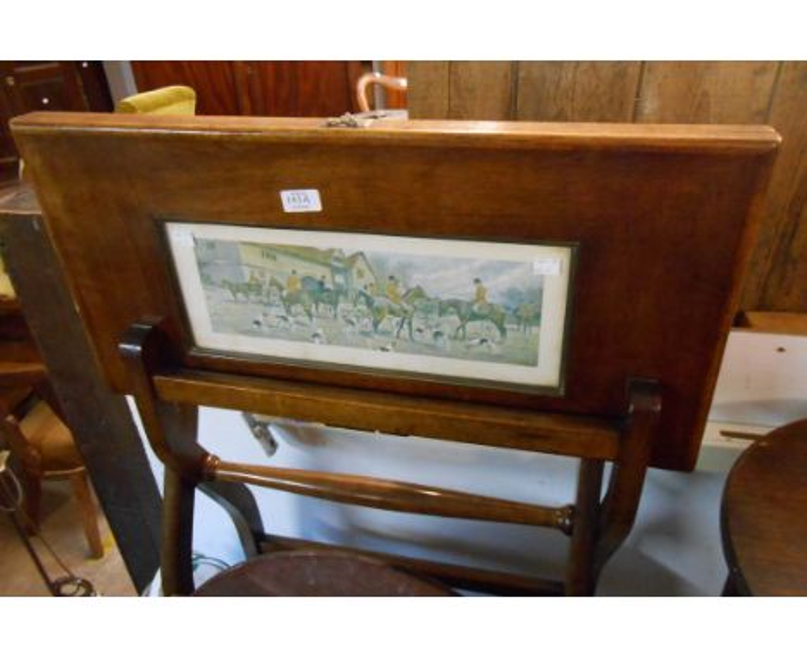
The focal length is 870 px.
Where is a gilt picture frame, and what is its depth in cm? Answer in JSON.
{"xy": [378, 301], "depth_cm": 88.5}
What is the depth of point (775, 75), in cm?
108.5
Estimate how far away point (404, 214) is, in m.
0.830
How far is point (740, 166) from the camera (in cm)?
74.9
